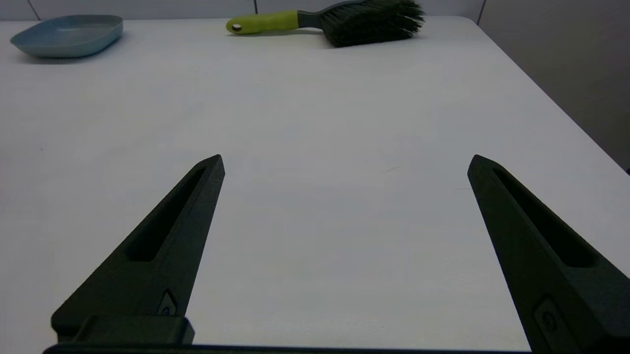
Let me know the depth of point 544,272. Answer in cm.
Approximately 7.8 centimetres.
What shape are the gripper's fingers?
They are long and wedge-like, tapering towards their tips.
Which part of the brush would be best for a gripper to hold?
Grip it by the handle, keeping clear of the bristles.
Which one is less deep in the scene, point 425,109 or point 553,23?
Point 425,109.
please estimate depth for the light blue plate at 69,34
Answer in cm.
Approximately 60.7 centimetres.
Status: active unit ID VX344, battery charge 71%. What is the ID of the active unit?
VX344
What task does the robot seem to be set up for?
It may be about to tidy or sweep the tabletop, though the gripper isn't holding anything yet.
